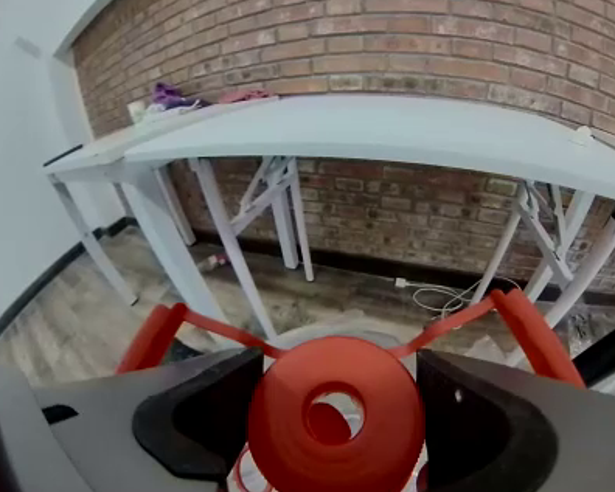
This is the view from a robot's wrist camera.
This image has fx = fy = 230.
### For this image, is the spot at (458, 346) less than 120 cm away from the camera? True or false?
True.

